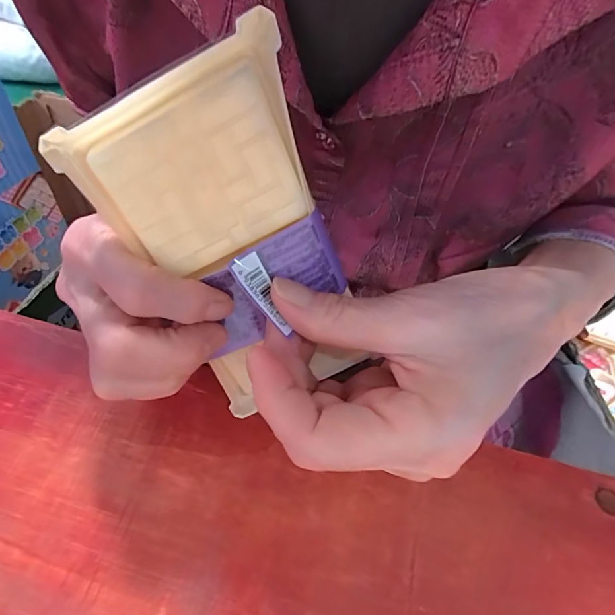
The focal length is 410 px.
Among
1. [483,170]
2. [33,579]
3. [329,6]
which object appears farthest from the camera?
[483,170]

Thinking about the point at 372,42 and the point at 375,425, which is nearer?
the point at 375,425

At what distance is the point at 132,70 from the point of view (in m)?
0.226

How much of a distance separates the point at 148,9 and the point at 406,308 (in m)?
0.206

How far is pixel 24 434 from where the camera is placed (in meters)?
0.192

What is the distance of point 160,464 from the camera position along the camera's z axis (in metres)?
0.192

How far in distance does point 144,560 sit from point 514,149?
10.65 inches

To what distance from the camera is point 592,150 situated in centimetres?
20.4

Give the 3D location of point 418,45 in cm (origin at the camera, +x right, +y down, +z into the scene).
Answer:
(4.2, -10.4, 18.0)

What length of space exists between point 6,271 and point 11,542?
0.370 meters

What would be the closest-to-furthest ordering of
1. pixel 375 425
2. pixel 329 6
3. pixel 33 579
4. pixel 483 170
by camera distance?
1. pixel 375 425
2. pixel 33 579
3. pixel 329 6
4. pixel 483 170

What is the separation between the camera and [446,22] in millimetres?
174

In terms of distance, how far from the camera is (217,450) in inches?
7.82

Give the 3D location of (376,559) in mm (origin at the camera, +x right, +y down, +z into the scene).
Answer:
(29, 112, 179)

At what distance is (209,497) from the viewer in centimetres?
18.5

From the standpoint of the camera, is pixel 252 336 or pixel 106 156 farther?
pixel 252 336

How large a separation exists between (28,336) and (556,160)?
0.299 m

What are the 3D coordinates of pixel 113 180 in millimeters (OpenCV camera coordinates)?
(-65, -42, 131)

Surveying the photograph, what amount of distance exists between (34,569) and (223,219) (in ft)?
0.560

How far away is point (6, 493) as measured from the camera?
0.174 meters

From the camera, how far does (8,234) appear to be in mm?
420

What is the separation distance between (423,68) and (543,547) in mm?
212

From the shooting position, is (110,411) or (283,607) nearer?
(283,607)
